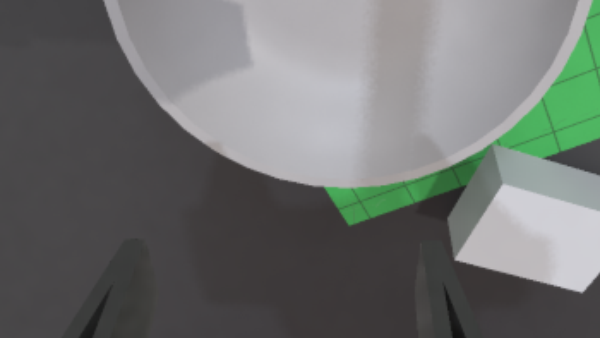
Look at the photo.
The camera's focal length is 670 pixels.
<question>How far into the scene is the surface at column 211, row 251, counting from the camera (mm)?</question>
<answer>234</answer>
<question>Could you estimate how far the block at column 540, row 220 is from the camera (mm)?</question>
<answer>191</answer>
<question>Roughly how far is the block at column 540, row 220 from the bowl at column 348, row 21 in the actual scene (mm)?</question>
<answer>79</answer>
